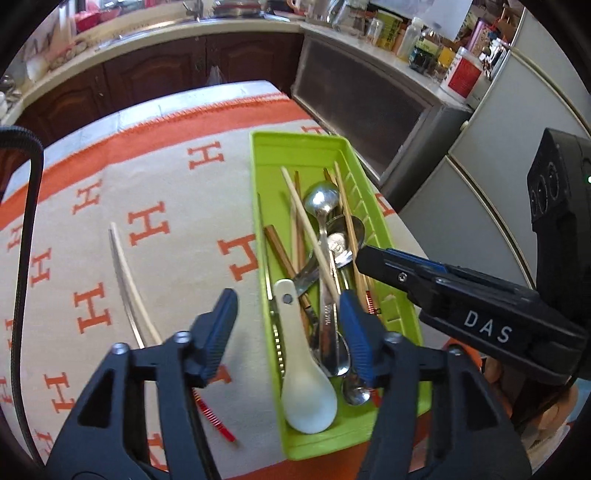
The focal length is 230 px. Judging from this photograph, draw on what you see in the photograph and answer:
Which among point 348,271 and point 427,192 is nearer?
point 348,271

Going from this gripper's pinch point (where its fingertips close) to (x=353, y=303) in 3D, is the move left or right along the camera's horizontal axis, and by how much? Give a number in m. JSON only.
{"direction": "right", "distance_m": 0.031}

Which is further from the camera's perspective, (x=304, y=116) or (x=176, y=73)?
(x=176, y=73)

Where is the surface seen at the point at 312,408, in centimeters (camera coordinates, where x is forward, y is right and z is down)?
(12.9, 1.7, 13.0)

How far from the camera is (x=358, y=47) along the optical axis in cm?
46.9

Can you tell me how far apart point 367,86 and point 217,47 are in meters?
0.531

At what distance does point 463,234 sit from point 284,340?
1.743ft

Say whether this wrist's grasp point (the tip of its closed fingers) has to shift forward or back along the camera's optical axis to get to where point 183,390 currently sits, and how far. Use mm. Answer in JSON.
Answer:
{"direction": "back", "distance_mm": 82}

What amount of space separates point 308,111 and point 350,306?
0.853m

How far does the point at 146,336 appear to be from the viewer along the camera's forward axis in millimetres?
150

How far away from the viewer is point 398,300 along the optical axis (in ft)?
0.558

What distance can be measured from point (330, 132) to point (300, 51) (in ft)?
1.368

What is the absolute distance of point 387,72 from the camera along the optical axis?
44.5 centimetres

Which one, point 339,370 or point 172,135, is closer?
point 339,370

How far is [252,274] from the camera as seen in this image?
0.199 m

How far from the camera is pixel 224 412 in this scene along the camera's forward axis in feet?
0.429

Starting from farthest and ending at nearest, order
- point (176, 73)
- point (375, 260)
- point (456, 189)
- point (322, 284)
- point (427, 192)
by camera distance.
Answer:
point (176, 73) → point (427, 192) → point (456, 189) → point (322, 284) → point (375, 260)

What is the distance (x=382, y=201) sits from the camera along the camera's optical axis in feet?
0.901

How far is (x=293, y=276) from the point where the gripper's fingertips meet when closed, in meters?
0.064

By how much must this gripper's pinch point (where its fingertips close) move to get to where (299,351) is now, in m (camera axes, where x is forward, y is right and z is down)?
(0.014, 0.007, 0.050)

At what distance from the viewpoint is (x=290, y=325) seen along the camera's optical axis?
14.6 cm

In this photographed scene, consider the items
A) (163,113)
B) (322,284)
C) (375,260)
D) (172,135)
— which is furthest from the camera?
(163,113)

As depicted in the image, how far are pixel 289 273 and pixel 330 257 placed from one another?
4.0 cm

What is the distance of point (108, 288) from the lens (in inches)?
6.34

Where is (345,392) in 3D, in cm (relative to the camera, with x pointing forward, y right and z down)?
(14.4, 4.5, 12.9)

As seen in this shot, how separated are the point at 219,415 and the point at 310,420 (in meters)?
0.071

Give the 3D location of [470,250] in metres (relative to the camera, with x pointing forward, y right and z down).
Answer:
(0.430, 0.449, 0.048)
